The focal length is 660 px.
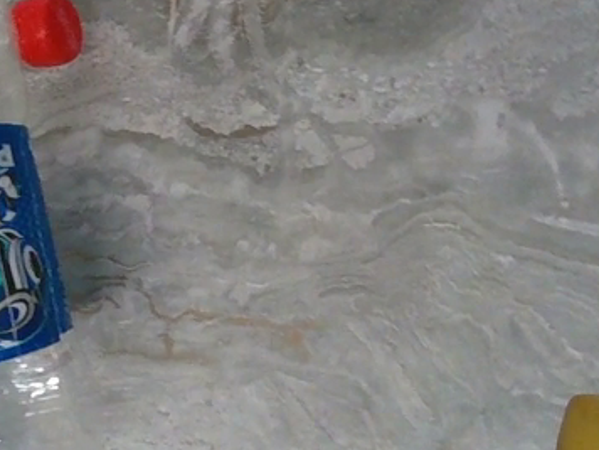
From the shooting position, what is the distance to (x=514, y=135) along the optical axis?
0.223m

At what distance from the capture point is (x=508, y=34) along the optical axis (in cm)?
22.9

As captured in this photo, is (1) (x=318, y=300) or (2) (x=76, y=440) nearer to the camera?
(1) (x=318, y=300)

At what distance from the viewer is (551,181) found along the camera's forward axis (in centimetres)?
21.8

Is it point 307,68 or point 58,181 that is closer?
point 307,68

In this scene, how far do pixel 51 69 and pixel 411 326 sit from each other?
7.74 inches

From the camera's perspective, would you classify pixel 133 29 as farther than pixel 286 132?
Yes

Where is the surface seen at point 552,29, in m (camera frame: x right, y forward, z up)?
(0.084, 0.224, 0.066)

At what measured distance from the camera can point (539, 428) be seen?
0.208 metres

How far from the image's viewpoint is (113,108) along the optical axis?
278 mm

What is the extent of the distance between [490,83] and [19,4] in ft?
0.610

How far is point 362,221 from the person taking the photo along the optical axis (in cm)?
23.5

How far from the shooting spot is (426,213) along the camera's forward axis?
0.750 feet

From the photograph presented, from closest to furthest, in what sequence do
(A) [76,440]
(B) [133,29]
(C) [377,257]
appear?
(C) [377,257] < (A) [76,440] < (B) [133,29]

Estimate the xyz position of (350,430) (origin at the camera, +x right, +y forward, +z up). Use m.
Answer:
(0.017, 0.226, -0.068)

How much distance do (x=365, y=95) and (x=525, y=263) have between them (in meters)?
0.080

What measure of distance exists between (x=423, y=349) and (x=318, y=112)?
0.093m

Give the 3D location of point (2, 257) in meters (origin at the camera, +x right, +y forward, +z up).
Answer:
(-0.097, 0.208, -0.011)

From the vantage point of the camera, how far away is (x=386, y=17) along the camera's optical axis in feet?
0.800

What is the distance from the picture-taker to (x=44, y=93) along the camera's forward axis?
29.2 centimetres

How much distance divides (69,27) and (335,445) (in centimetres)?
19.2

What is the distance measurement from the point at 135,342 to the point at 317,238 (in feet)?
0.274

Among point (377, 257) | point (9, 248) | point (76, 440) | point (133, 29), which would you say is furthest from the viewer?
point (133, 29)
